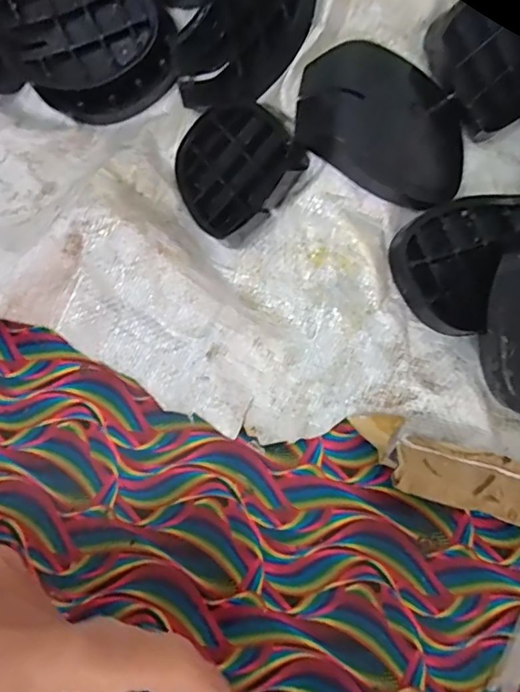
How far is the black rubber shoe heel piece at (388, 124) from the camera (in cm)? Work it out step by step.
Edges: (304, 68), (461, 177)
True size ≈ 12.6 cm
Apparent size = √((461 − 304)² + (177 − 68)²) = 191 px
Focal length ≈ 510 px
Depth = focal length × true size / apparent size = 510 × 12.6 / 191 = 33.6 cm
